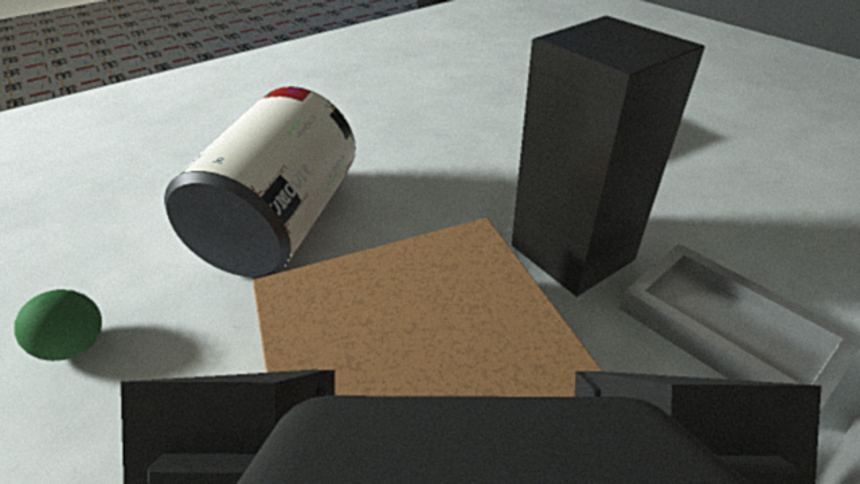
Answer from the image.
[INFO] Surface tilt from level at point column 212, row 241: 90 deg
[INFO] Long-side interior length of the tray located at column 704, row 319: 78 millimeters
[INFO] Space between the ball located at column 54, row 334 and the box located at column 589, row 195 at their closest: 229 millimeters
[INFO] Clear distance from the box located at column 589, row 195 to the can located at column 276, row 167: 114 millimeters
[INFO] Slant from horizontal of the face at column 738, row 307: 1 deg
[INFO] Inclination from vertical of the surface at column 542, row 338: 90 deg
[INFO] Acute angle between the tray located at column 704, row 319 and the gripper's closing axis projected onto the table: 50 deg
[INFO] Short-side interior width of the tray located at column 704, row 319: 40 millimeters
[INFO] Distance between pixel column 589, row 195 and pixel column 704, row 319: 91 millimeters
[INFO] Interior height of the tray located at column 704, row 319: 8 millimeters
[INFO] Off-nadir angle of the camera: 49 deg
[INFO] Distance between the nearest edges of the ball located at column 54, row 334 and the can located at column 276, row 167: 52 millimeters
